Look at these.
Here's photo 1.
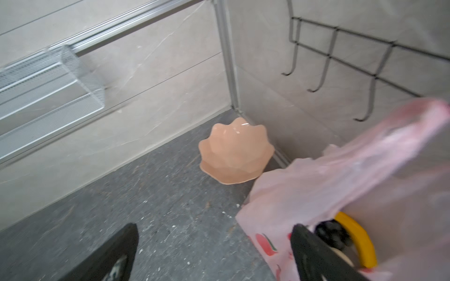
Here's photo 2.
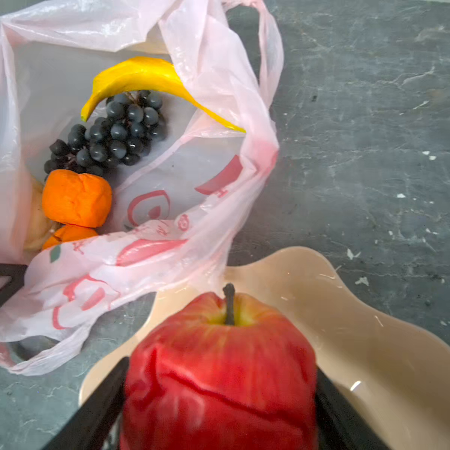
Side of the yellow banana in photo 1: right.
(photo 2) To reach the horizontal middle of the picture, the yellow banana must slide right.
